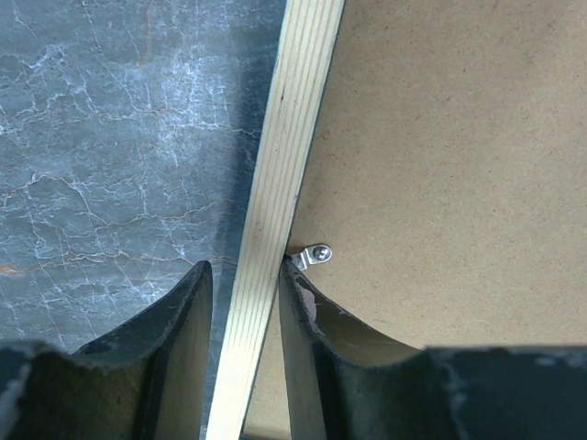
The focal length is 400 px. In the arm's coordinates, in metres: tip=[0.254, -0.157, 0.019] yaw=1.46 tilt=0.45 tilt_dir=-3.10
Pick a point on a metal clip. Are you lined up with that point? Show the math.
Metal clip: pixel (316, 254)
Spot straight below the gripper: (245, 263)
Error right in the picture ≈ 0.028 m
Error up in the picture ≈ 0.001 m
Picture right, in the arm's axes = (cos(yaw), sin(yaw)) = (cos(1.46), sin(1.46)) = (0.111, 0.994)
Picture up, in the arm's axes = (-sin(yaw), cos(yaw)) = (-0.994, 0.111)
Move = error right × picture right + error up × picture up = 0.028 × (0.111, 0.994) + 0.001 × (-0.994, 0.111) = (0.002, 0.028) m
Goal = tip + move = (0.254, -0.157) + (0.002, 0.028) = (0.256, -0.129) m
Distance to move = √(0.002² + 0.028²) = 0.028 m
Lined up (within 0.02 m)? 0.028 ≥ 0.02, so no
